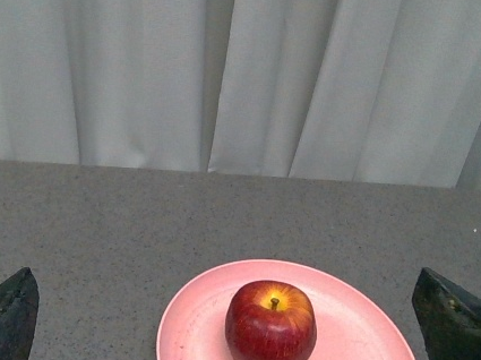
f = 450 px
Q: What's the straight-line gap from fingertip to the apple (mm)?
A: 276
